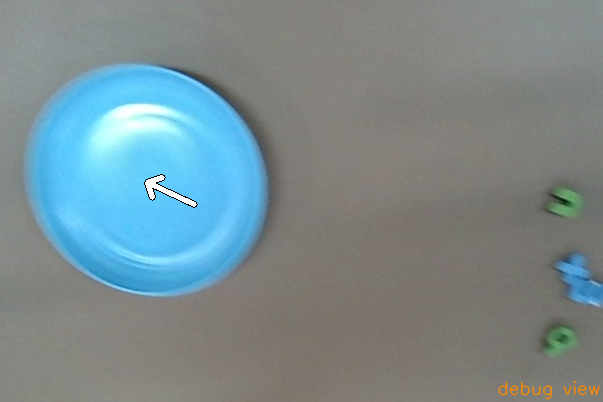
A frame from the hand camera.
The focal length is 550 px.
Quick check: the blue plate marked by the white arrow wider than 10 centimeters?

yes

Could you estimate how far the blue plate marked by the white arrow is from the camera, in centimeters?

49.2

